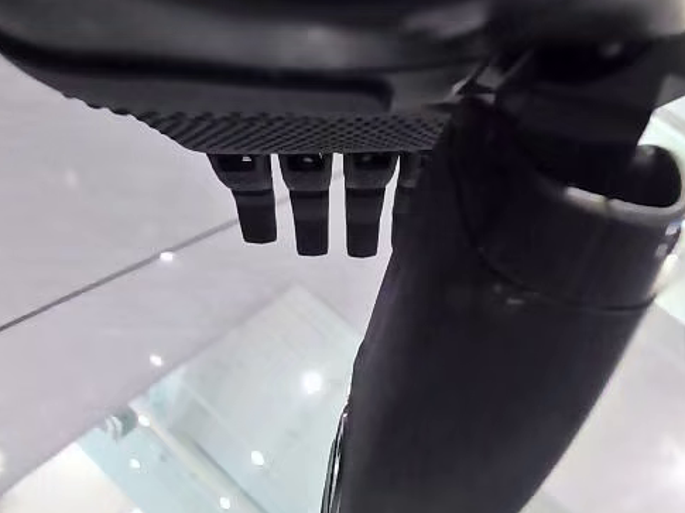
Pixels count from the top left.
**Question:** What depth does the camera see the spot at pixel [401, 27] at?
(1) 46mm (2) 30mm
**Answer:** (1)

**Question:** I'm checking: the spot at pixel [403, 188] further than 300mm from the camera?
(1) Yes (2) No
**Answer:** (2)

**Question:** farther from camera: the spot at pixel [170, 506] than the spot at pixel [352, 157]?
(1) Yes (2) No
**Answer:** (1)

